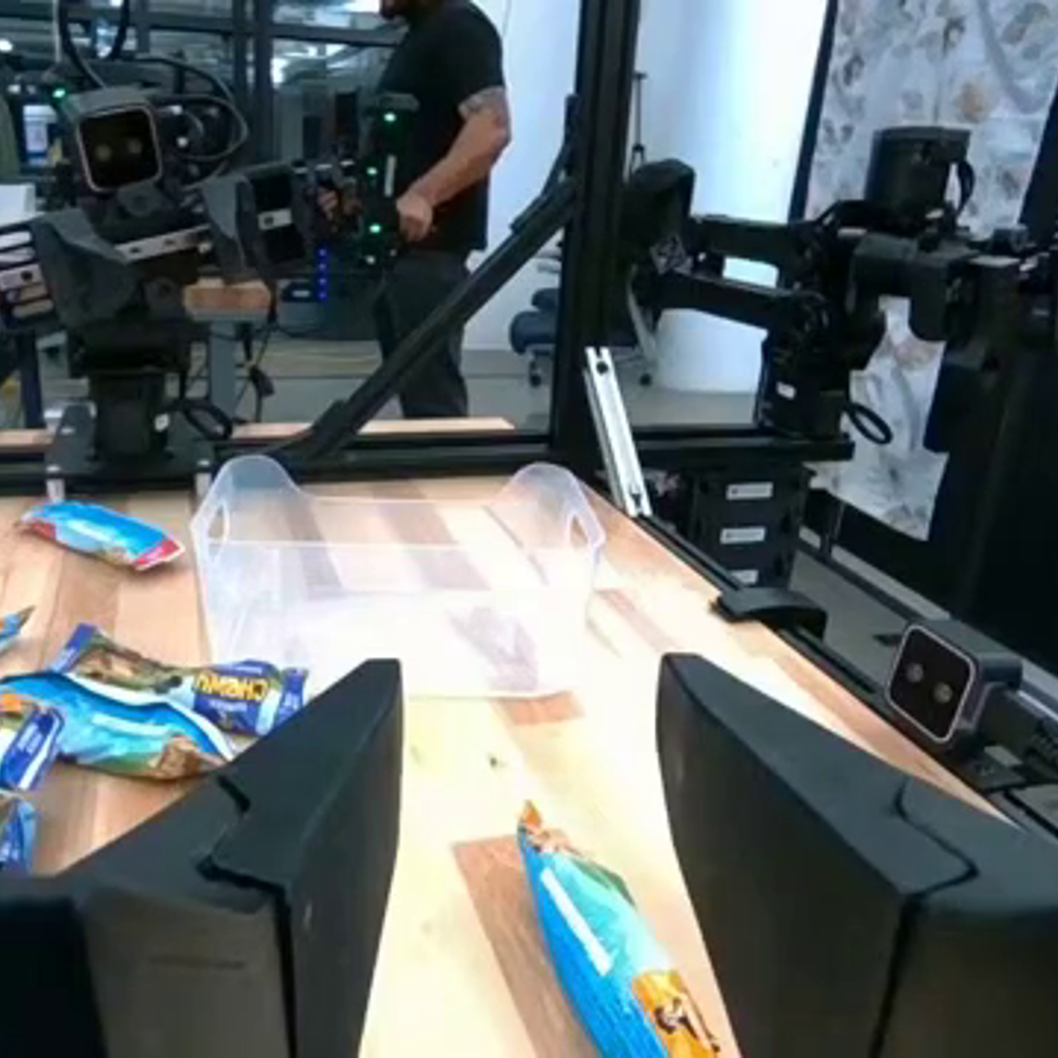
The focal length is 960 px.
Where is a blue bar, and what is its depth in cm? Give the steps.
Position in the image: (606, 941)
Opposite edges: (553, 971), (645, 918)
Span in pixels = sqrt((645 - 553)^2 + (971 - 918)^2) = 106 px
Real span ≈ 3.3 cm
Distance = focal length * real span / span in pixels = 960 * 3.3 / 106 = 29.9 cm
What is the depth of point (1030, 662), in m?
2.31
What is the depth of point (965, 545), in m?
2.48
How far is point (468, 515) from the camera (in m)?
0.71
